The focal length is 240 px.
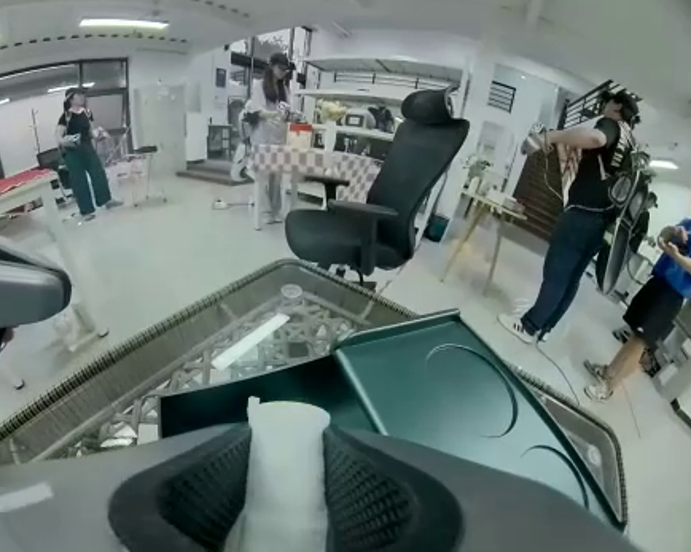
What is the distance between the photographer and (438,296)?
1796mm

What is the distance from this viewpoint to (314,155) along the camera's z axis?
157.6 centimetres

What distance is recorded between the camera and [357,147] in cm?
326.2

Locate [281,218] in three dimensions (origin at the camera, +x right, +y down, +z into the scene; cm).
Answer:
(-65.7, -61.4, 246.0)

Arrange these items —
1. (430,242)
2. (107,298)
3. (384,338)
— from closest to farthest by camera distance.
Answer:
(384,338) < (107,298) < (430,242)

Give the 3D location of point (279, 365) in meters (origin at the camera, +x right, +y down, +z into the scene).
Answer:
(-0.069, 0.096, 0.239)

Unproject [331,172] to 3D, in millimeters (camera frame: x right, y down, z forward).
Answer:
(-71, -674, 1546)

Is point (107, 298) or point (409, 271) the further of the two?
point (409, 271)

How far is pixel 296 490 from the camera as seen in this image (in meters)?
0.07

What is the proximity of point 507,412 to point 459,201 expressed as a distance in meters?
3.16

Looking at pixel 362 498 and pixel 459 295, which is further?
pixel 459 295

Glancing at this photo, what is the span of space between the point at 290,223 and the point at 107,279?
140.8 centimetres

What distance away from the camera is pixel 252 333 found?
0.27 meters

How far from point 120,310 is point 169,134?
4.67 meters

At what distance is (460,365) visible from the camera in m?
0.19

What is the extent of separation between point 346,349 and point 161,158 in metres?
5.59

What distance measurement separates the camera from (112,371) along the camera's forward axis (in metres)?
0.16

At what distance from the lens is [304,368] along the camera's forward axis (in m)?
0.17

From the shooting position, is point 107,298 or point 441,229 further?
point 441,229

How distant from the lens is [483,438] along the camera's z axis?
0.14 m

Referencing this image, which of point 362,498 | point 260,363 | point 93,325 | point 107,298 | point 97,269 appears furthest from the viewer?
point 97,269

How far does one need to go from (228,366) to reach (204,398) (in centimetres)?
9.5

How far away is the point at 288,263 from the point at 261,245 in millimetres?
1665
